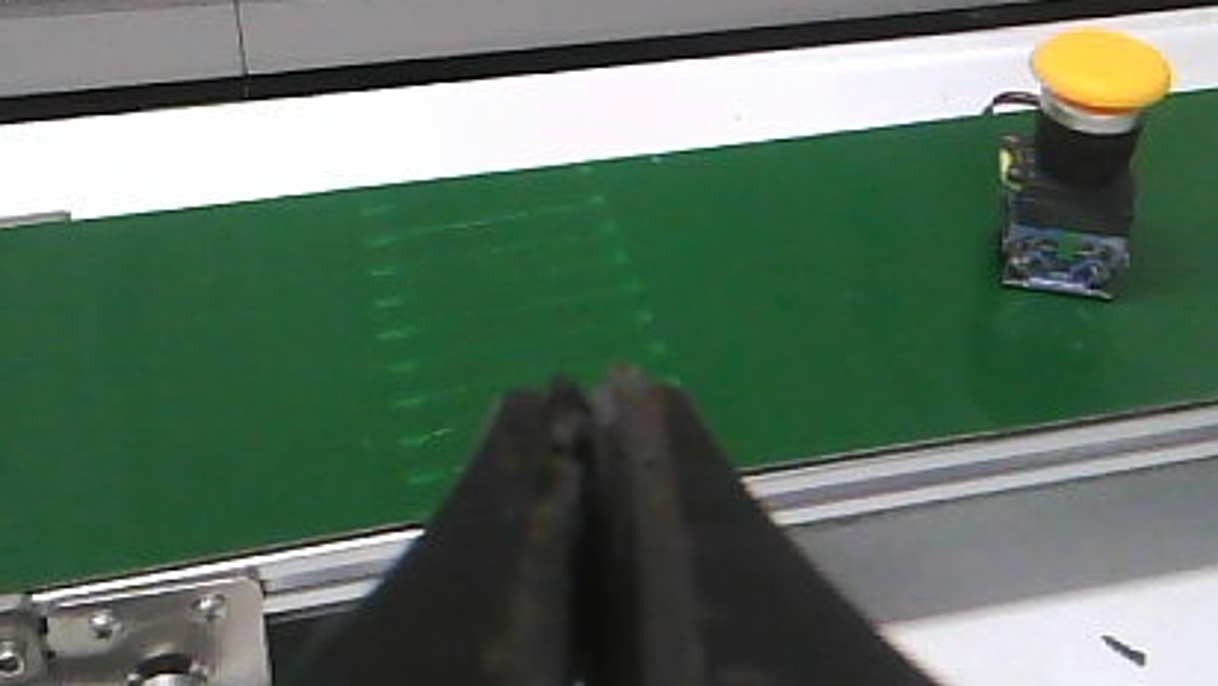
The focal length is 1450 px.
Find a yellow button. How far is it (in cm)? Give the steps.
Position in the image: (1101, 69)
Edges: (1033, 70), (1169, 70)
Size in pixels = 1169 - 1033 = 136 px
Actual size ≈ 3.8 cm
Distance from the camera = focal length × actual size / size in pixels = 1450 × 3.8 / 136 = 40.5 cm
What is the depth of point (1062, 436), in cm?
39.7
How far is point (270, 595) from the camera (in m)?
0.360
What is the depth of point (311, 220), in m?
0.469
